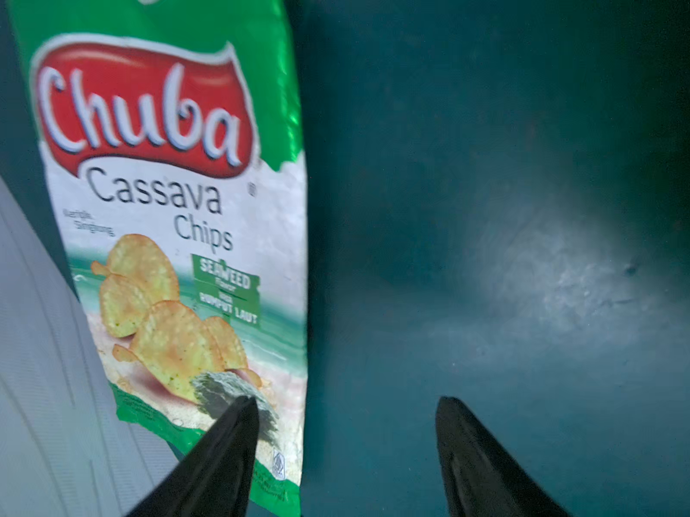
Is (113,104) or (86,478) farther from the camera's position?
(86,478)

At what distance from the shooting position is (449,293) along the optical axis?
0.134 meters

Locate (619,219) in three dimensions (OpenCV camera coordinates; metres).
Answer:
(0.102, -0.014, 0.106)

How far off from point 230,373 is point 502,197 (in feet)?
0.552

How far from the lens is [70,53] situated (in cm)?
13.0

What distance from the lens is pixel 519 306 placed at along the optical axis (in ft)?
0.412

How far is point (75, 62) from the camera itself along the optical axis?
131 mm

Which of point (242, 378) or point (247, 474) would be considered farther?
point (242, 378)

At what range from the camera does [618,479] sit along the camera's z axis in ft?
0.435

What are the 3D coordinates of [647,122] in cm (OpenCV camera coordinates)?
(10.3, -4.3, 9.6)

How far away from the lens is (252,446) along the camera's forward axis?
0.292 ft

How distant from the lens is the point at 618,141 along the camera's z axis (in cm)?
10.0

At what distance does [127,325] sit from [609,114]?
0.888 feet

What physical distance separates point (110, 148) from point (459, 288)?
184 millimetres

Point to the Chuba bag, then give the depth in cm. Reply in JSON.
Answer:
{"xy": [171, 224], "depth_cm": 15.7}

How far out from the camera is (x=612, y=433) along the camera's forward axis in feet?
0.420

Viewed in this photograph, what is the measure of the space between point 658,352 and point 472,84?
0.123 meters
